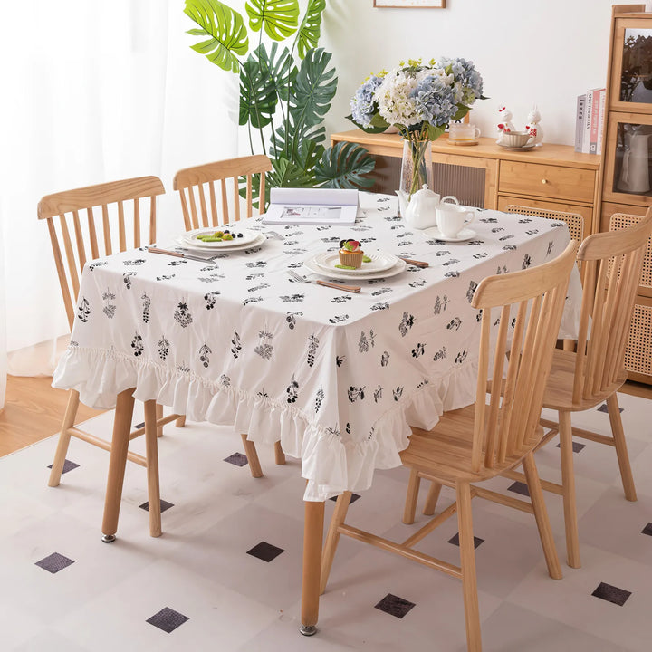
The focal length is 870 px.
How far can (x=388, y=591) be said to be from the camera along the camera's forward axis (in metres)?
2.26

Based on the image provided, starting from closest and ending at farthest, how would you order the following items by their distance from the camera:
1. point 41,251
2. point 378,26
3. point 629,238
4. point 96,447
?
point 629,238 → point 96,447 → point 41,251 → point 378,26

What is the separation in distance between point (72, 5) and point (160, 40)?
0.48m

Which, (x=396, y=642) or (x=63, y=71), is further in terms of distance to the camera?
(x=63, y=71)

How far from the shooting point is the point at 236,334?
78.5 inches

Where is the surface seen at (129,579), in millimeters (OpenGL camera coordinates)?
(-520, -671, -2314)

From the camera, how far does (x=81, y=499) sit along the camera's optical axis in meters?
2.71

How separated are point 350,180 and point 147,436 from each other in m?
2.12

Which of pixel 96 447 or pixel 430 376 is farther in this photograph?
pixel 96 447

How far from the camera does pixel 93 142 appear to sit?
3729mm

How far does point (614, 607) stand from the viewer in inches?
86.5

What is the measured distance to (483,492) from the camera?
2309mm

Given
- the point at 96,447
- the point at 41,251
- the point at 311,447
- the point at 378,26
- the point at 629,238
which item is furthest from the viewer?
the point at 378,26

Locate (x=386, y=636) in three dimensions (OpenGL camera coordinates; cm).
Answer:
(14, -74, -210)

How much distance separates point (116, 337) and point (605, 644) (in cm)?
141

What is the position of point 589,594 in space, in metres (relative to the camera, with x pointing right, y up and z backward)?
(0.68, -0.69, -2.25)

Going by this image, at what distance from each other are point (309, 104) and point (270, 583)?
278 centimetres

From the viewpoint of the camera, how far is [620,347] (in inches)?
94.6

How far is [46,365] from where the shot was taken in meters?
3.73

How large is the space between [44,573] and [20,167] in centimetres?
182

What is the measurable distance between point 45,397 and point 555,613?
86.4 inches

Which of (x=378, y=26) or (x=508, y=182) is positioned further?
(x=378, y=26)

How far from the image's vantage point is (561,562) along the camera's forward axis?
7.82 ft
